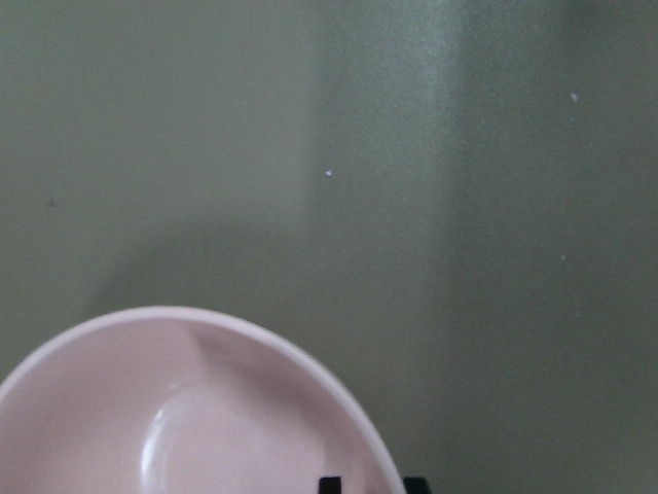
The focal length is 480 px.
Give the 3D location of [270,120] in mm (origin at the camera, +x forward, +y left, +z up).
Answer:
(187, 23, 49)

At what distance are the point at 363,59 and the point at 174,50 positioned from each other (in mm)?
78

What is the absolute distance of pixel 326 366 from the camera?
0.580 ft

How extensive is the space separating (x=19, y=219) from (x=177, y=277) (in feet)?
0.250

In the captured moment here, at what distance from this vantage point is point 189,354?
17.3 centimetres

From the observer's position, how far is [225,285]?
0.608 feet

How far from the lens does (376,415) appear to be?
173 millimetres

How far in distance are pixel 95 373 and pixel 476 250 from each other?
140mm

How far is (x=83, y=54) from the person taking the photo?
0.663 feet

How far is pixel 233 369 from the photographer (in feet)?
0.576

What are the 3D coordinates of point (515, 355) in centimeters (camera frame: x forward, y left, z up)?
(16.7, -6.5, -3.9)

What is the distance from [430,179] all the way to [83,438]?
15.4 cm

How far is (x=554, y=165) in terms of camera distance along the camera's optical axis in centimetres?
16.9

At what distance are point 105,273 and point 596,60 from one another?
204 millimetres

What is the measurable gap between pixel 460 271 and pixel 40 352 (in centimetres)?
14.6

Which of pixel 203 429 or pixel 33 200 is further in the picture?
pixel 33 200

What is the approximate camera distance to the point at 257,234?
0.606ft

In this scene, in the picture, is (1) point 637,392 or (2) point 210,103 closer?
(1) point 637,392

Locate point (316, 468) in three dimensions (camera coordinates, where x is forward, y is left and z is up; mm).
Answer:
(172, 5, -81)

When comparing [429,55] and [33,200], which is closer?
[429,55]

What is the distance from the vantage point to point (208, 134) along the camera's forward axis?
0.191 meters
